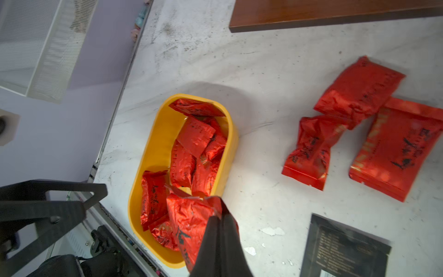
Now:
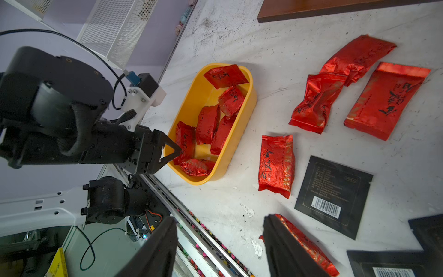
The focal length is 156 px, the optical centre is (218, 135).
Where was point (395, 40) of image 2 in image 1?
[400, 65]
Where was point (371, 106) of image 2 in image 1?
[381, 155]
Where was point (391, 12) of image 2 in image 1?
[391, 27]
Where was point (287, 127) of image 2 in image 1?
[279, 175]
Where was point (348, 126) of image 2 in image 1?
[354, 179]
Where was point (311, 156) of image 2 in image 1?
[313, 215]
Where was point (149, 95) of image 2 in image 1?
moved
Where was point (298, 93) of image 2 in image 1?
[288, 129]
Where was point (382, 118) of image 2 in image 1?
[396, 173]
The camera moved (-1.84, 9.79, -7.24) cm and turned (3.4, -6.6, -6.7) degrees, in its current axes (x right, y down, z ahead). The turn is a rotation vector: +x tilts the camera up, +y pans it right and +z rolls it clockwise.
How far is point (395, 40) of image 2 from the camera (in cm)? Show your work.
Same point in image 1: (400, 65)
Lens distortion: small, but non-square pixels can throw off triangulation
Depth ~ 25.0 cm
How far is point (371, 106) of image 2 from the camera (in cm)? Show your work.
Same point in image 1: (381, 155)
Lens distortion: small
Corrected for the turn = (381, 155) rotated by (-3.4, 6.6, 6.7) degrees = (422, 191)
Shift in y = 191 - 106 = 85 px
Pixels from centre = 191 - 135 = 56 px
Depth = (focal length * move down - pixels from centre * move ahead) / shift = (156 * 9.79 - 56 * (-7.24)) / 85 = (1527.24 - (-405.44)) / 85 = 1932.68 / 85 = 22.7 cm
